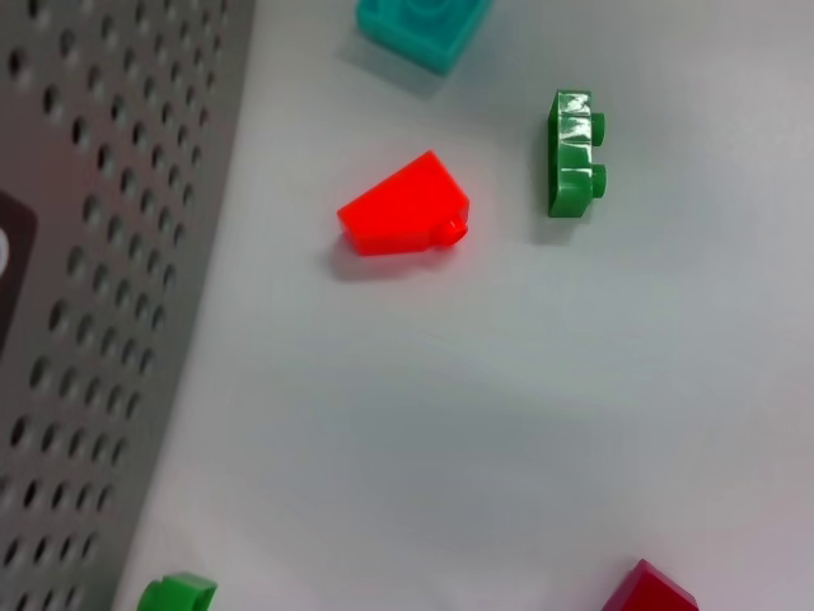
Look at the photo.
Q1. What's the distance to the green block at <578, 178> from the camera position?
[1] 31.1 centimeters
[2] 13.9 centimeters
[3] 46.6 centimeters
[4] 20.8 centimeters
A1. 4

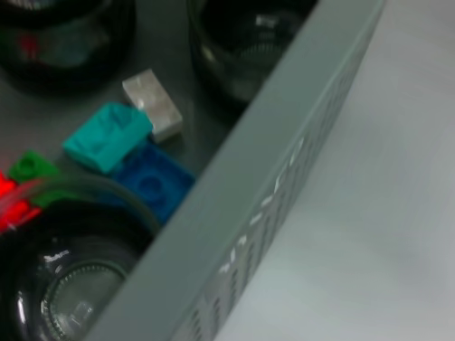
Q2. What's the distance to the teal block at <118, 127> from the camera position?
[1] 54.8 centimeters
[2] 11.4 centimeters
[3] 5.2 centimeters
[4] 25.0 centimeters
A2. 4

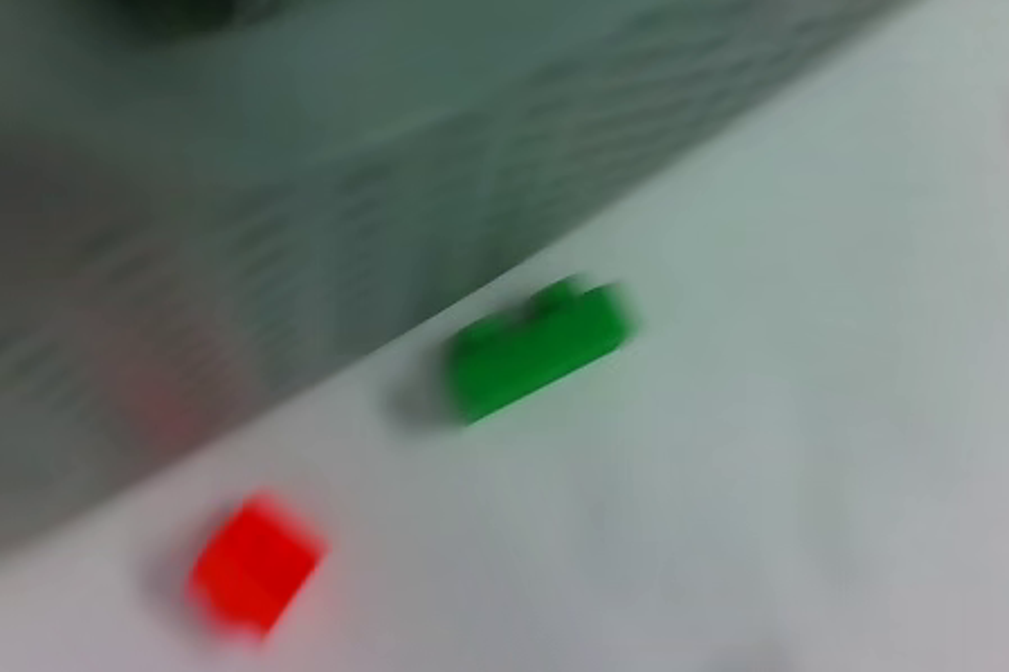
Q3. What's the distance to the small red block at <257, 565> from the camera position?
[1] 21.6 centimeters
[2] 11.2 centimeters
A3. 1

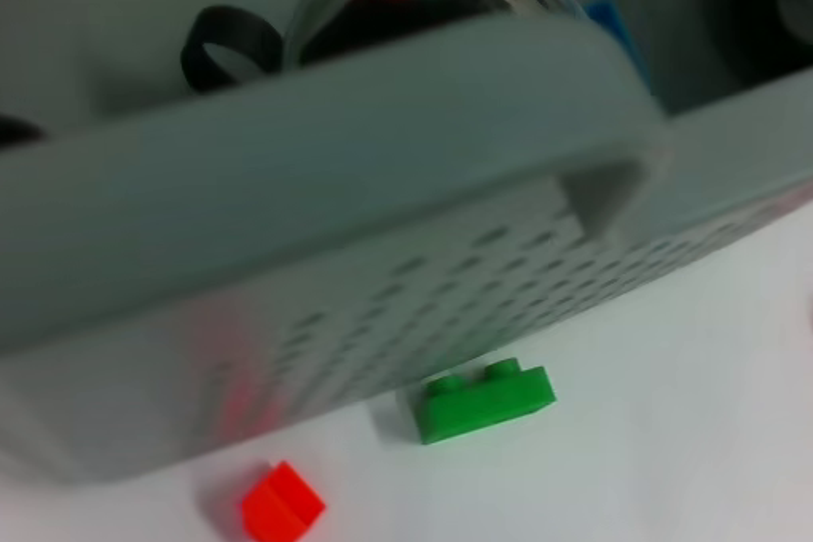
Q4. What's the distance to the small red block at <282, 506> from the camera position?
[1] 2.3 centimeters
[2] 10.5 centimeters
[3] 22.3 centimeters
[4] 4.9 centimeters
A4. 3

